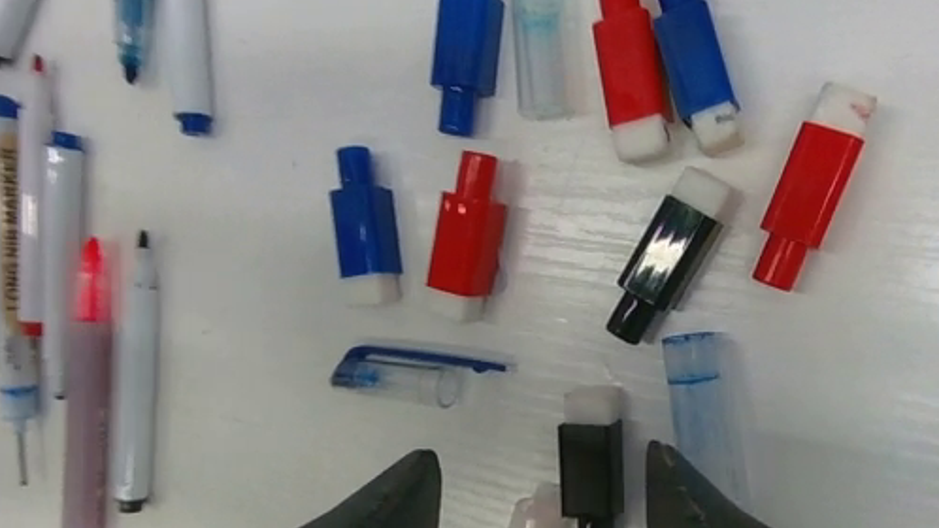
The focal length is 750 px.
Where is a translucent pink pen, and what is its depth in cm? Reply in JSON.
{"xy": [87, 389], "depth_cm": 23.3}
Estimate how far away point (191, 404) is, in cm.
22.5
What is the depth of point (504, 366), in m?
0.186
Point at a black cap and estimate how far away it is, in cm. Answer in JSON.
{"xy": [632, 315], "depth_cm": 16.6}
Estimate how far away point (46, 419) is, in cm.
24.8
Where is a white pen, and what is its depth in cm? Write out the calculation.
Location: (138, 332)
Endpoints: (129, 512), (142, 231)
Apparent span = √((142 - 129)² + (512 - 231)²) = 281 px
Real span ≈ 8.7 cm
Distance from the camera = focal length × real span / apparent span = 750 × 8.7 / 281 = 23.2 cm
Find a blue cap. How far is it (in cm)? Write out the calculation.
Location: (691, 51)
Endpoints: (660, 47), (716, 30)
Apparent span = √((716 - 660)² + (47 - 30)²) = 59 px
Real span ≈ 1.2 cm
Distance from the camera = focal length × real span / apparent span = 750 × 1.2 / 59 = 15.3 cm
